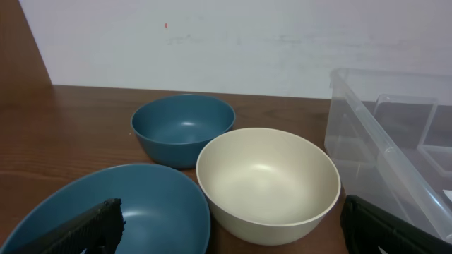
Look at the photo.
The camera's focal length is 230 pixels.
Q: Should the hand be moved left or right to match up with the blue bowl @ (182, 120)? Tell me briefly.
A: The blue bowl @ (182, 120) lies to the gripper's left.
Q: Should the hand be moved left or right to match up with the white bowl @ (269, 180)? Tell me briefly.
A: The white bowl @ (269, 180) lies to the gripper's right.
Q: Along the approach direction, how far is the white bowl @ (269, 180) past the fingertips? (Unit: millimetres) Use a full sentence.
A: In the gripper's forward direction, the gap from the tips to the white bowl @ (269, 180) measures 200 millimetres.
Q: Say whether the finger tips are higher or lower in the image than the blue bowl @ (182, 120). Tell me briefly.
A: In the image, the finger tips appear lower than the blue bowl @ (182, 120).
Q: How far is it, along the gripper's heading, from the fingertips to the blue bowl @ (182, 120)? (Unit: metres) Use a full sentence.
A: Ignoring sideways offset, the blue bowl @ (182, 120) is ahead of the fingertips along the gripper's pointing direction by 0.343 metres.
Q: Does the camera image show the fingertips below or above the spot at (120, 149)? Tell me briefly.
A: In the camera image, the fingertips are below the spot at (120, 149).
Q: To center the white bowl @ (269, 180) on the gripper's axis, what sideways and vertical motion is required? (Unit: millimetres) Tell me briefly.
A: You'd move 62 millimetres right and 148 millimetres down.
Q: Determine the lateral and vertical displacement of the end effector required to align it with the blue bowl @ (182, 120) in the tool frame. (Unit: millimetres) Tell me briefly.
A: Go 90 millimetres left and 115 millimetres down.
